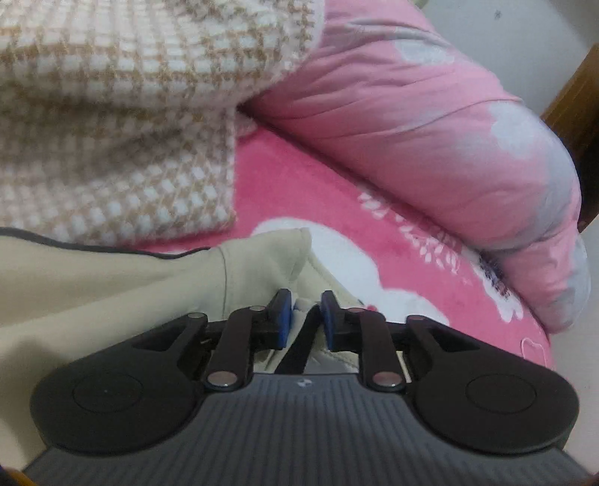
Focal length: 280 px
Tell me the distance between the camera and the surface at column 461, row 310. (in mm) Just the number.
=> 267
So how far away from us is the surface at column 276, row 313 in this picture? (in mm) Just the number.
=> 92
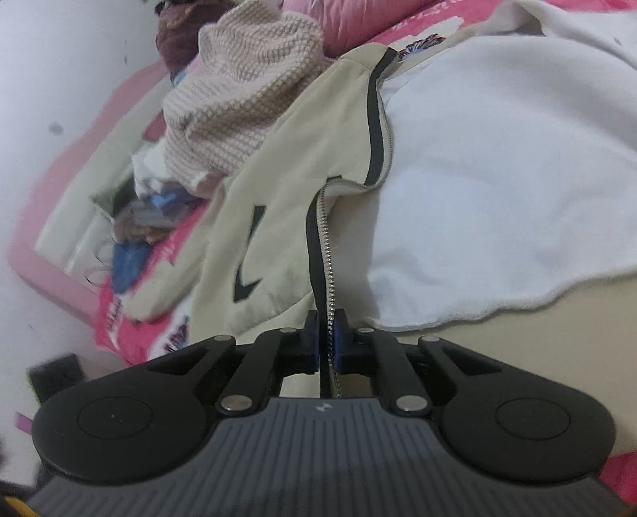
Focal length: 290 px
Tell me the distance between the camera and the surface at column 461, row 61. (in mm) Just the number.
=> 227
So how far away from us is the surface at column 401, row 362 in this picture? (in mm) Just the number.
=> 74
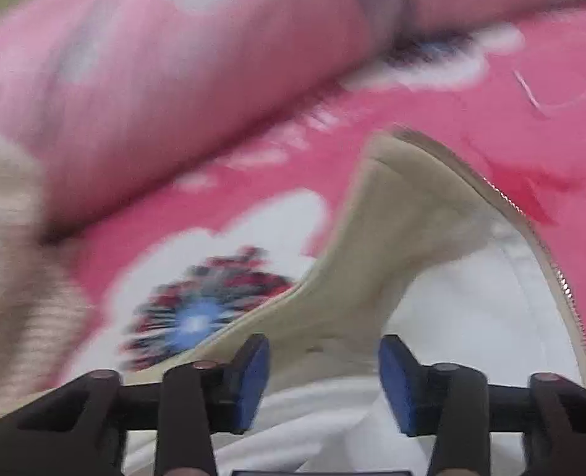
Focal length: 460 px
Tell me the distance between the camera and the surface at column 408, row 104. (in mm) Just the number.
=> 424
So how far away from us is the surface at column 496, row 25 in this picture? (in mm) Just the number.
=> 503
